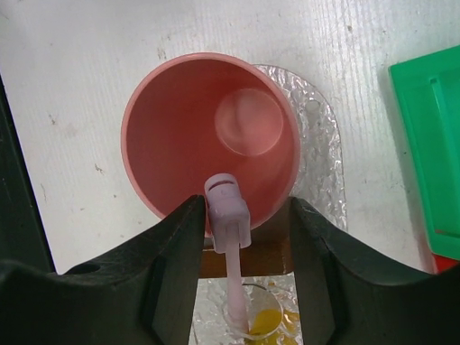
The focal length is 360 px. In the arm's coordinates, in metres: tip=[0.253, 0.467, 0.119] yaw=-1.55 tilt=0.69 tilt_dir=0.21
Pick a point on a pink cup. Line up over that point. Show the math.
Pink cup: at (205, 116)
Spot straight below the gripper: (245, 206)
Offset right in the image: about -0.040 m
Offset up in the image: about 0.031 m
Image right, in the arm's axes = (cos(yaw), sin(yaw)) = (cos(-1.55), sin(-1.55)) = (0.021, -1.000)
Image up, in the arm's axes = (-sin(yaw), cos(yaw)) = (1.000, 0.021)
Move = offset right * image right + offset up * image up = -0.040 * (0.021, -1.000) + 0.031 * (1.000, 0.021) = (0.030, 0.041) m
New position = tip + move = (0.253, 0.467) + (0.030, 0.041) = (0.283, 0.508) m
Length of the move = sqrt(0.030^2 + 0.041^2) = 0.051 m
Already lined up (within 0.02 m)? 0.051 >= 0.02, so no
